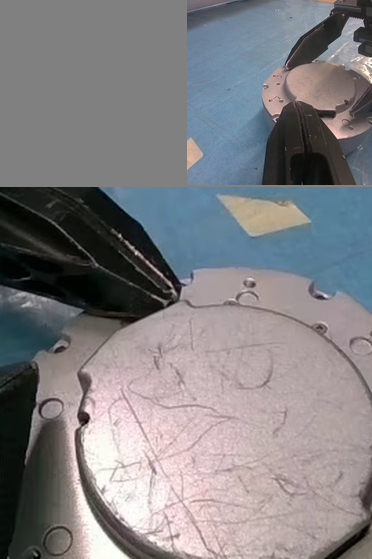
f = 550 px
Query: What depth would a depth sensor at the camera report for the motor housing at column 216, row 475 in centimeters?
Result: 9 cm
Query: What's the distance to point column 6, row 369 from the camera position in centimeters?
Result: 9 cm
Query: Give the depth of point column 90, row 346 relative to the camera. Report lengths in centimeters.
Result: 11 cm
